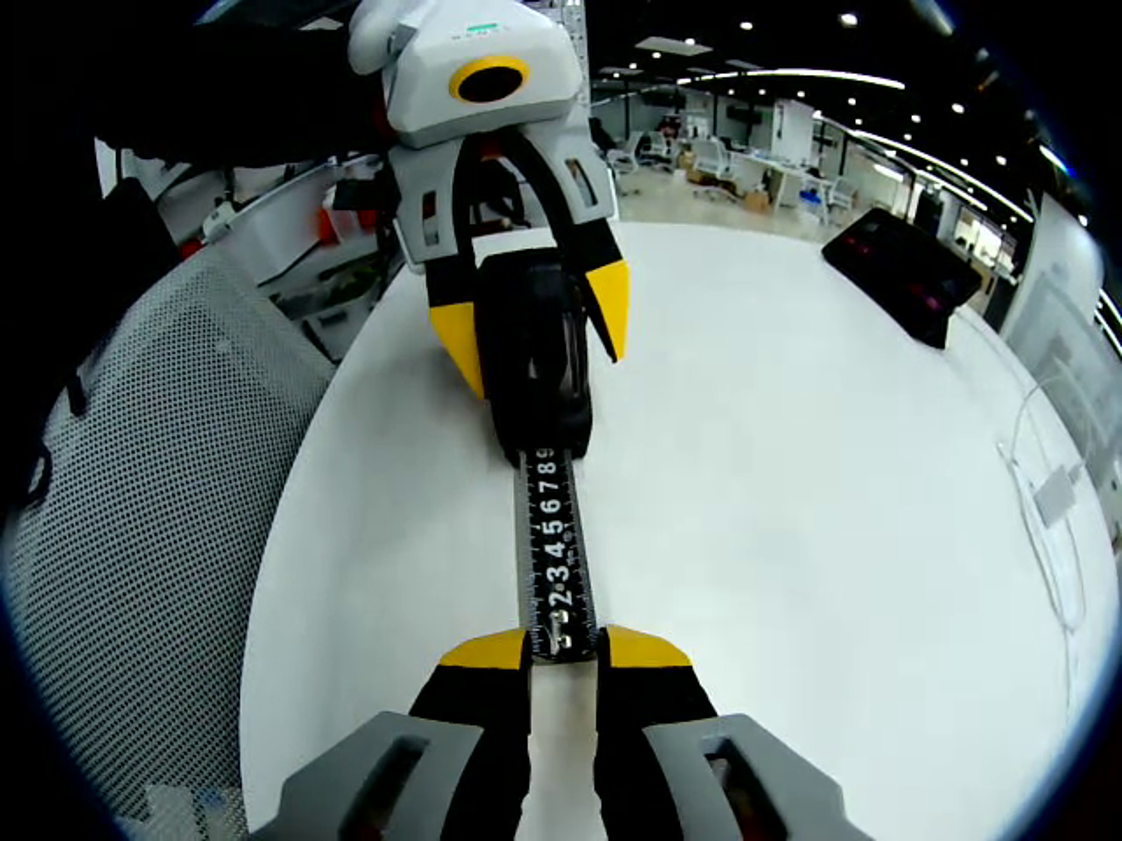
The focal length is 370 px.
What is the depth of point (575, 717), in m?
0.105
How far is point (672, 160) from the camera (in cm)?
355.9
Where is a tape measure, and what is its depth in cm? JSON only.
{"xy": [558, 614], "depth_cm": 11.9}
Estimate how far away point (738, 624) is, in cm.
12.1
